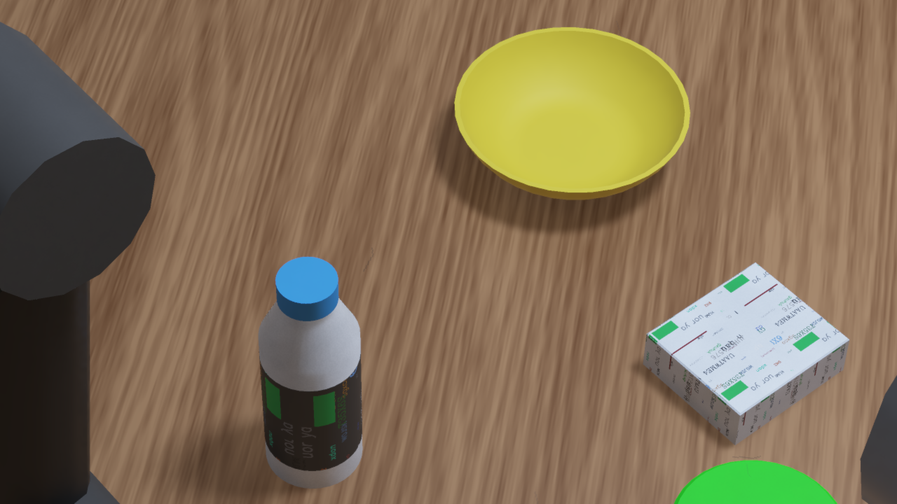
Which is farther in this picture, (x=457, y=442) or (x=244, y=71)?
(x=244, y=71)

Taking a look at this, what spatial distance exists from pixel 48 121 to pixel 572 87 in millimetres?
580

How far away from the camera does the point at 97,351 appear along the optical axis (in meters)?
1.319

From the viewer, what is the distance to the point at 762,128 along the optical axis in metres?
1.440

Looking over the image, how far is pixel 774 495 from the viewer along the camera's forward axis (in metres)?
1.121

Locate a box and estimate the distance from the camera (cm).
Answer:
(745, 353), 129.0 cm

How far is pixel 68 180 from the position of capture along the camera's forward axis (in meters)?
0.917

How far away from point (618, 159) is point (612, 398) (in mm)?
174

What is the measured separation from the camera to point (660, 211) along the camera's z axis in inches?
54.90

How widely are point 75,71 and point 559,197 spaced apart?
12.19 inches

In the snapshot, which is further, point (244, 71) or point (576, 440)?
point (244, 71)

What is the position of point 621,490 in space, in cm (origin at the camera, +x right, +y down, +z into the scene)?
(8.9, 12.2, 126.2)

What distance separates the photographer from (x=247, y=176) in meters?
1.408

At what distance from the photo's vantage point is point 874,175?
1.416 meters

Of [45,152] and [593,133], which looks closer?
[45,152]

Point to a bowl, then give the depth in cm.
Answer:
(572,112), 144.1 cm

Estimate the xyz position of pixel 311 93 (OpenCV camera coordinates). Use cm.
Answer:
(-8.1, -9.4, 145.4)

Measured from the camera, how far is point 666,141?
4.606 ft

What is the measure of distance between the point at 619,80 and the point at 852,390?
0.817ft
